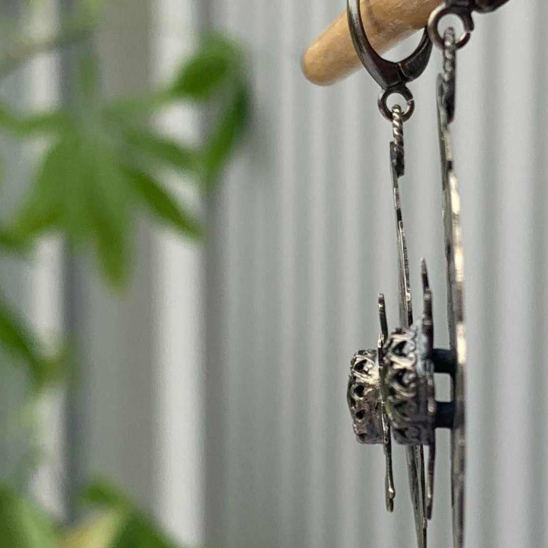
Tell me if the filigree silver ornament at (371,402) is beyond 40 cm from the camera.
No
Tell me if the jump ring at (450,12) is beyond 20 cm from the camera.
No
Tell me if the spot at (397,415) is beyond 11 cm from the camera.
Yes
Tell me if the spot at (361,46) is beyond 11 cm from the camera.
Yes
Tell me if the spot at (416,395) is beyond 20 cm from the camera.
No
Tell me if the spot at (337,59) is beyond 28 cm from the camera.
No
